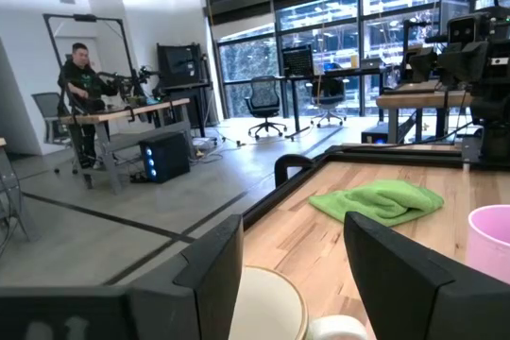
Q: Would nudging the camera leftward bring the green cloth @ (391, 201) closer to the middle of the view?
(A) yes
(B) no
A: B
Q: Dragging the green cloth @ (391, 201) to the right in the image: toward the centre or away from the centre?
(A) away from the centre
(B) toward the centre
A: A
